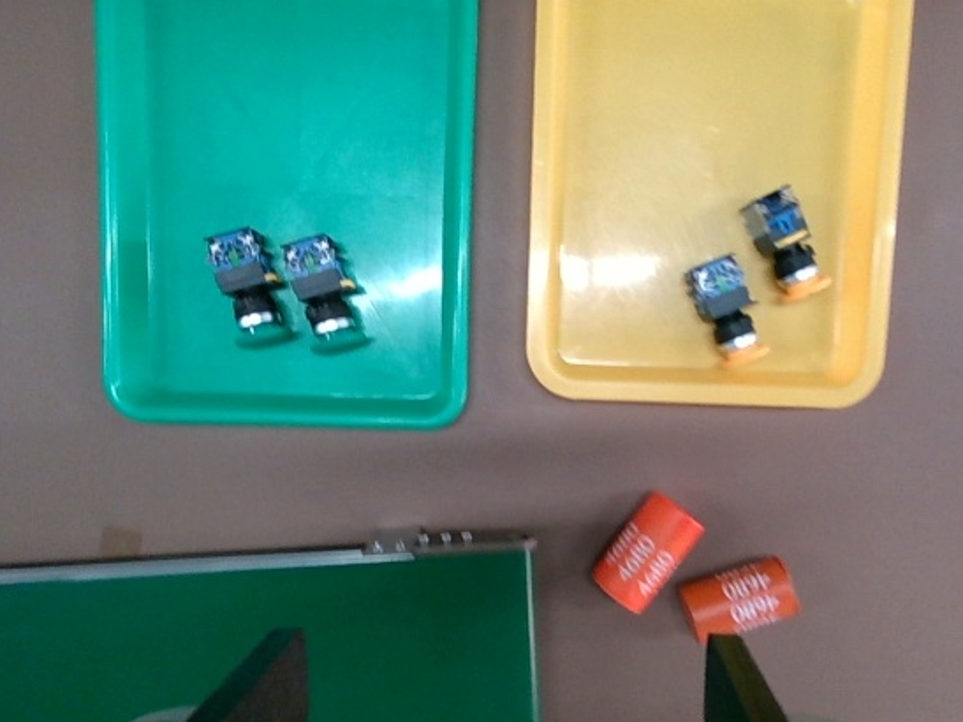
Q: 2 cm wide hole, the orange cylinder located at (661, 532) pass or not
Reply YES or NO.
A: NO
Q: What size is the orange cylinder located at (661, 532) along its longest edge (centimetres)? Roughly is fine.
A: It's 8 cm long.
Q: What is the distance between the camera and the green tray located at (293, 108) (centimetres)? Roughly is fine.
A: Somewhere near 49 cm.
